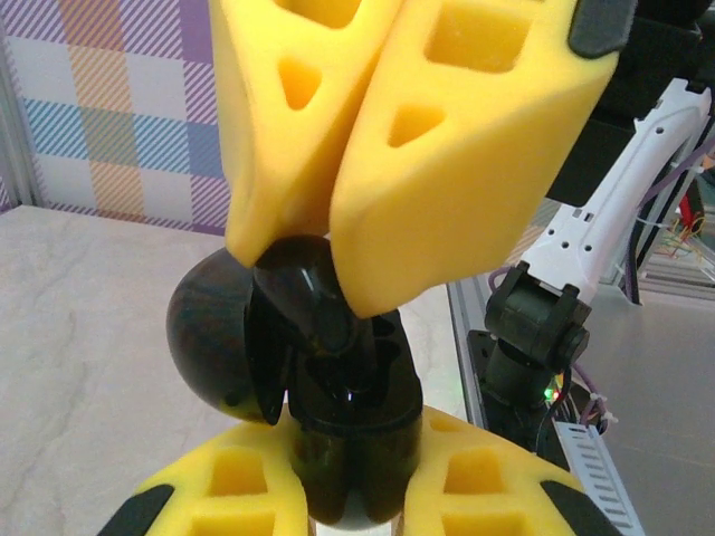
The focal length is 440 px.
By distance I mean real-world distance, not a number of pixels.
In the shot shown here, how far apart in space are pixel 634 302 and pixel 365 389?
757 millimetres

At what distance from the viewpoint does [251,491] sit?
0.221 ft

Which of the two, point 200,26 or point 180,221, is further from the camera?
point 180,221

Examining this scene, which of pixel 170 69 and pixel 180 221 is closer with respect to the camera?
pixel 170 69

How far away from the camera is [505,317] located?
39.9cm

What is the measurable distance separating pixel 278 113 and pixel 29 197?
904mm

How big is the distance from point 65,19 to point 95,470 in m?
0.631

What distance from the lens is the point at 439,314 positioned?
598 mm

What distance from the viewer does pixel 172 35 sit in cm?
62.7

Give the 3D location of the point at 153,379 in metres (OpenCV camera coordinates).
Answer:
(-0.199, 0.110, 0.438)

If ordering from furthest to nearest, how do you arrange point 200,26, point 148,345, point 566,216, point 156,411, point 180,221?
point 180,221 → point 200,26 → point 148,345 → point 156,411 → point 566,216

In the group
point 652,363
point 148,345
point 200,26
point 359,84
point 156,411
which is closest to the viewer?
point 359,84

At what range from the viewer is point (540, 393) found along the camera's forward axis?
0.440 metres

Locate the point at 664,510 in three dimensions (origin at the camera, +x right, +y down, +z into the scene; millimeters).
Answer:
(274, 211, 380)

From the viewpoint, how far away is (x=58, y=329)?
1.583ft

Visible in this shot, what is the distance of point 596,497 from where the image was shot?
1.258 ft

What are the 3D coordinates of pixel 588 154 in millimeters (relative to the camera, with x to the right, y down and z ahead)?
(57, -28, 105)

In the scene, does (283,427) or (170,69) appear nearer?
(283,427)

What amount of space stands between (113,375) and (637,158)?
519 millimetres

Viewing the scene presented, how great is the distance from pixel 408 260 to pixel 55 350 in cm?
52.1

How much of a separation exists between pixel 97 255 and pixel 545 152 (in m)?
0.687

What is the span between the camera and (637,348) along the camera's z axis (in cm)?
57.7

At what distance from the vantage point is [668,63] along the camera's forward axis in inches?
3.66
